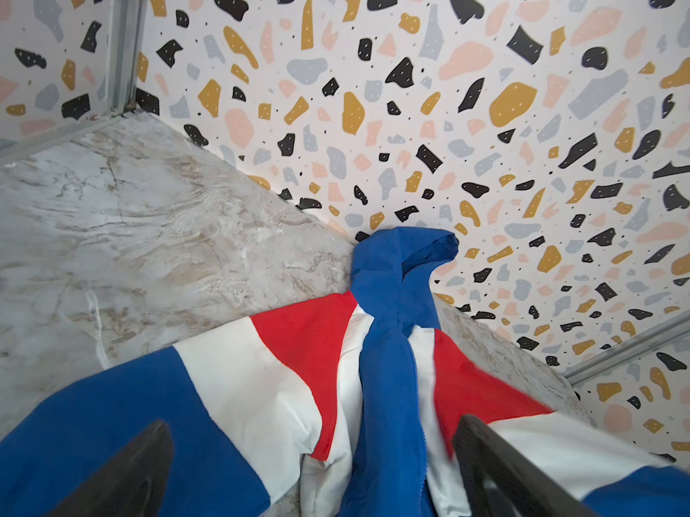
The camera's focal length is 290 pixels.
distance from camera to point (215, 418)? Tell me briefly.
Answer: It's 234mm away.
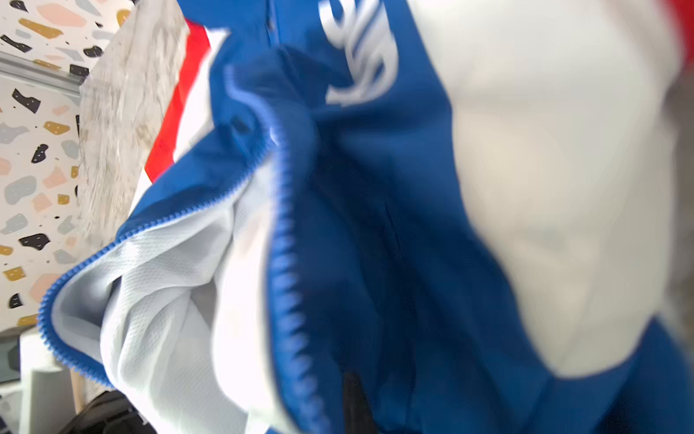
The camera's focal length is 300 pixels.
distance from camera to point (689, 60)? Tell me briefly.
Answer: It's 83mm away.
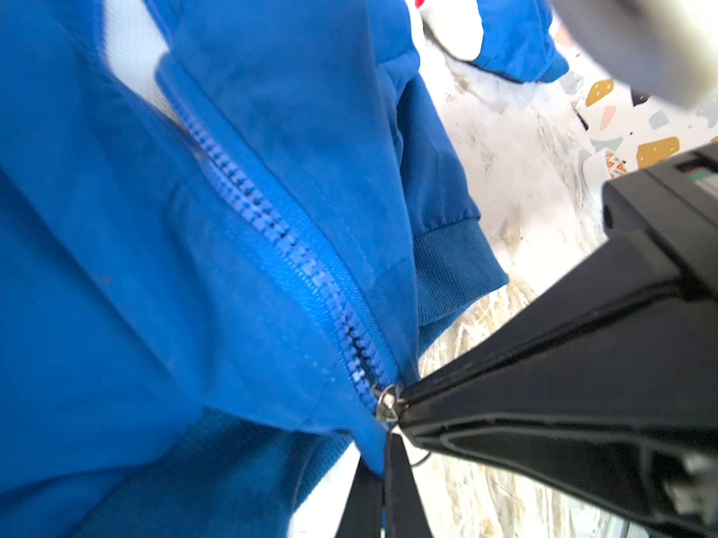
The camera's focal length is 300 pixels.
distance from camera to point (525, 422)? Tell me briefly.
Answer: It's 66mm away.
